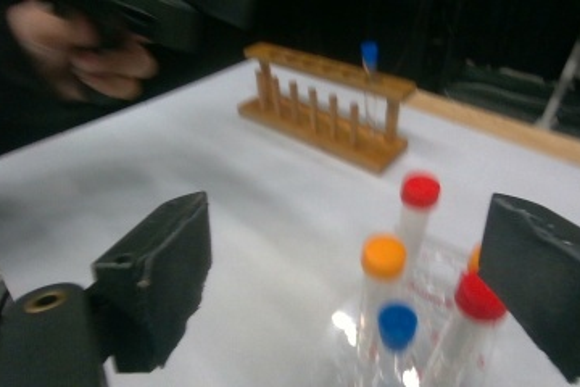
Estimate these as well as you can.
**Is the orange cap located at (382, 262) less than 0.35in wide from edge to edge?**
no

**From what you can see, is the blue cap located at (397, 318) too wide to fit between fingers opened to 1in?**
no

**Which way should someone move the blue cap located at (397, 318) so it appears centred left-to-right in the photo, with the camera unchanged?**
left

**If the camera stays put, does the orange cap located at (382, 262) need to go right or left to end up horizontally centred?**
left

